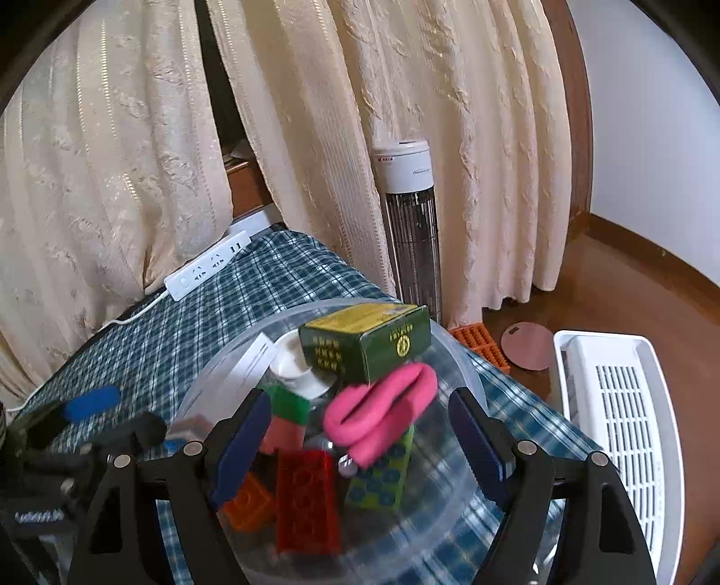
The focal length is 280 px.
Could you estimate how far the spot at pixel <169, 187> is from the camera?

32.3 centimetres.

Answer this for the image: the spot at pixel <594, 282> closer to the camera than the spot at pixel <391, 489>? (yes/no)

No.

What depth would a depth sensor at the camera report for the spot at pixel <386, 314>?

17.5 centimetres.

What's the distance to the spot at pixel <427, 217> from the camera position?

57.8 centimetres.

Does the spot at pixel <502, 224> fall at a range of less than 60 centimetres from the camera? (yes/no)

No.

Depth reading at the spot at pixel <190, 177>?

33.6 centimetres.

